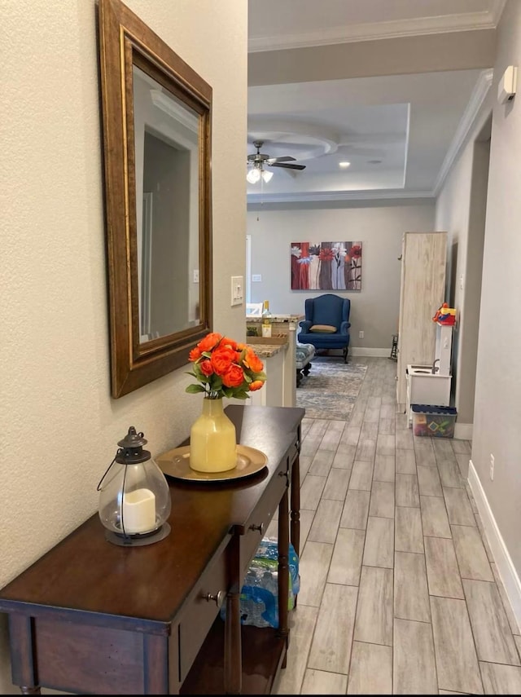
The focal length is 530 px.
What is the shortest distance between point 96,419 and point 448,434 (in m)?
3.84

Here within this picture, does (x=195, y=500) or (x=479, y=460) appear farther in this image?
(x=479, y=460)

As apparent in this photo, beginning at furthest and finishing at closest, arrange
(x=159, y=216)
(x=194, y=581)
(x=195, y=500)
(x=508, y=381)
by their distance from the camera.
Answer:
1. (x=508, y=381)
2. (x=159, y=216)
3. (x=195, y=500)
4. (x=194, y=581)

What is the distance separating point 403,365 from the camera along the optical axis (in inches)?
213

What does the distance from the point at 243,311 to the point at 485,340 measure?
5.37ft

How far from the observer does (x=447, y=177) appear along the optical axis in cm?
636

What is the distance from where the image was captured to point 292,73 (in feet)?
11.6

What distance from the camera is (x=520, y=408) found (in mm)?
2209

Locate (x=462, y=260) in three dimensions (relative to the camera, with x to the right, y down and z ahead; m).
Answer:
(1.74, -0.75, 4.55)

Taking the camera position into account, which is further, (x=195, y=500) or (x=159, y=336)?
(x=159, y=336)

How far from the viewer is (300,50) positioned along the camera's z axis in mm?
3492

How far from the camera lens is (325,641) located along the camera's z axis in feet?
6.34

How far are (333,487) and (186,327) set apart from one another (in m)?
2.09

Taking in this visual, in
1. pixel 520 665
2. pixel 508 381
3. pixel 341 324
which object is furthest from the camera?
pixel 341 324

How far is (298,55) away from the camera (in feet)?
11.5

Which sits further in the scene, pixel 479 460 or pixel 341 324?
pixel 341 324

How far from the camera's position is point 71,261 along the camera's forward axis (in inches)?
40.9

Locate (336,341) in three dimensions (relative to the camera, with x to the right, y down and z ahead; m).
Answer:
(1.18, -0.10, 8.27)

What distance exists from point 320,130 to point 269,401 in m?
3.31

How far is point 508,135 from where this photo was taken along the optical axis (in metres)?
2.67

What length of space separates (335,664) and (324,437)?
2.67 metres

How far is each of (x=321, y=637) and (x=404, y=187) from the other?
6870 millimetres

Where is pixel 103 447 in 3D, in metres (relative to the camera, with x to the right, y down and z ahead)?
(-0.35, 0.22, 1.19)
